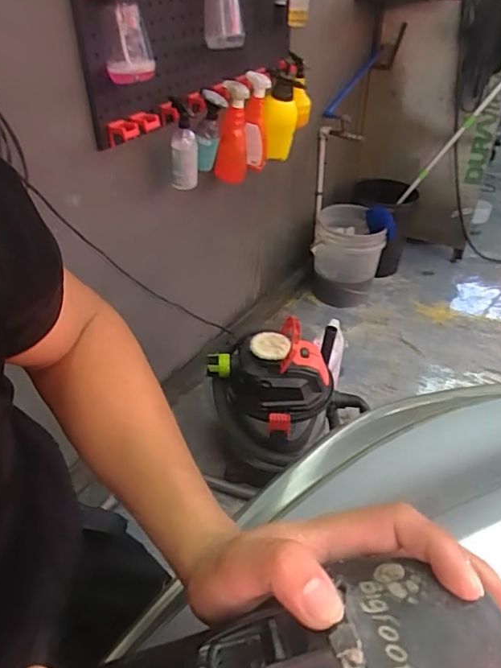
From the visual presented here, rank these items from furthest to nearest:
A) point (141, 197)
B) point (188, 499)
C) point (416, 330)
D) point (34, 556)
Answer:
point (416, 330) > point (141, 197) > point (34, 556) > point (188, 499)

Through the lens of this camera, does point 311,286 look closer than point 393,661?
No

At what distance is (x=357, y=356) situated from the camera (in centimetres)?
203.6

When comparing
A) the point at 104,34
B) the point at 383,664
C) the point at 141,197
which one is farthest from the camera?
the point at 141,197

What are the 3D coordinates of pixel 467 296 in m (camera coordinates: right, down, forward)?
(1.047, -0.181, 2.536)

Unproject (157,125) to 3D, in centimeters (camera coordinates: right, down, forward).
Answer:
(-22.7, -50.5, 125.2)

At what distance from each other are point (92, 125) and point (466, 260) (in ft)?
6.925

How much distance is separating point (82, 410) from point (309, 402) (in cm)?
105.9

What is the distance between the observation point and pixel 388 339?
7.106 feet

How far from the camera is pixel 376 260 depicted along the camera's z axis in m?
2.229

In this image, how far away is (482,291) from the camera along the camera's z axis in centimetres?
256.2

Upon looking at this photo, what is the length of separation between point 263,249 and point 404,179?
2.711 ft

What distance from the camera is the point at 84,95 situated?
1.186 m

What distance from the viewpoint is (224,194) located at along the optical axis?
165.4cm

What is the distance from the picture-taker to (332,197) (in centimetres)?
248.3

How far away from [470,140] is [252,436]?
1.800 meters

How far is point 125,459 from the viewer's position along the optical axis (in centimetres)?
34.3

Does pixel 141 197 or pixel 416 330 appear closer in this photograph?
pixel 141 197

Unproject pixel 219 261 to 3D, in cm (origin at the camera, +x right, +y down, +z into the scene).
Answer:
(-10.7, -25.4, 181.4)

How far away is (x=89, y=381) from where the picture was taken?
37.4cm

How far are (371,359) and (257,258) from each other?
1.993ft

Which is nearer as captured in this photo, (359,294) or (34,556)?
(34,556)

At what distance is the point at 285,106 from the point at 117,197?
622mm
